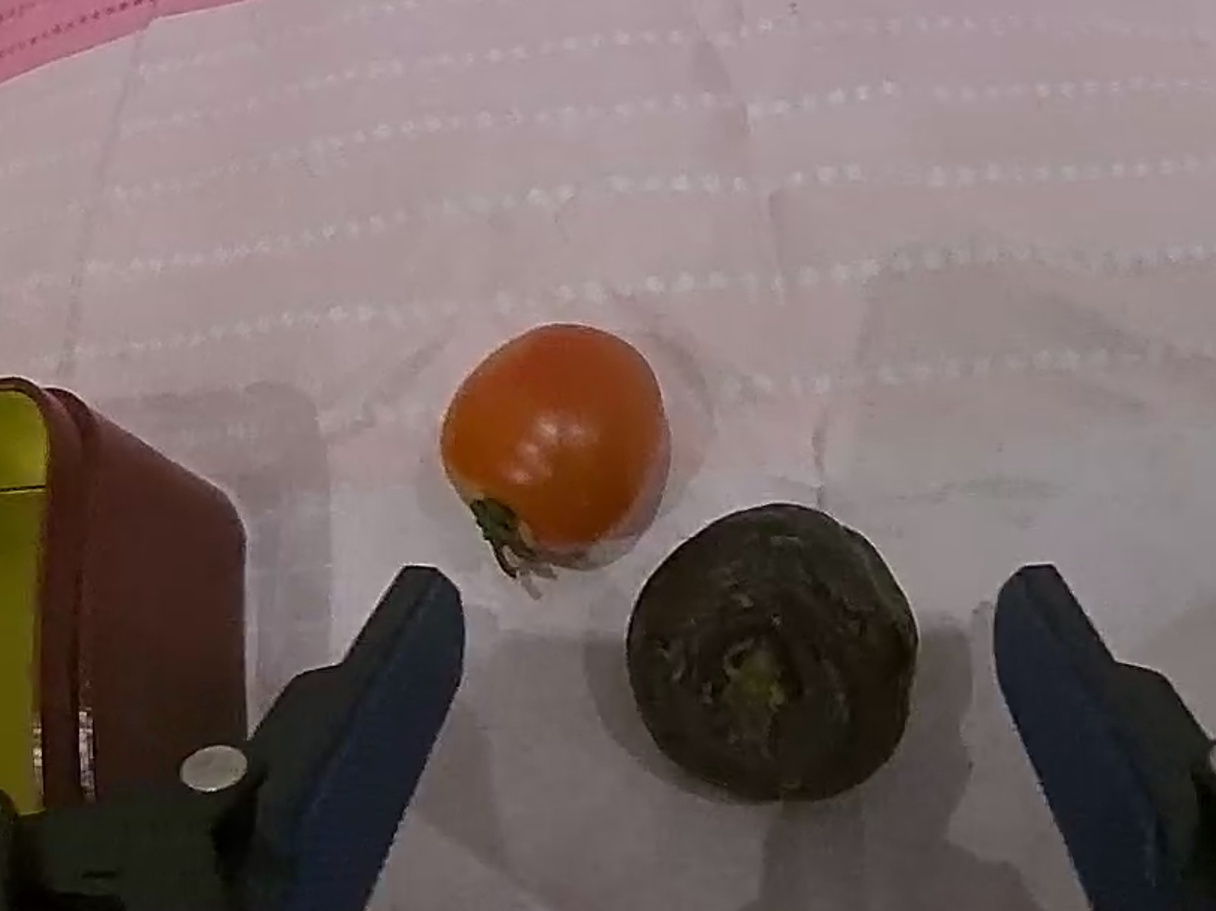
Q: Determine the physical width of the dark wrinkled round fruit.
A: 3.7 centimetres wide.
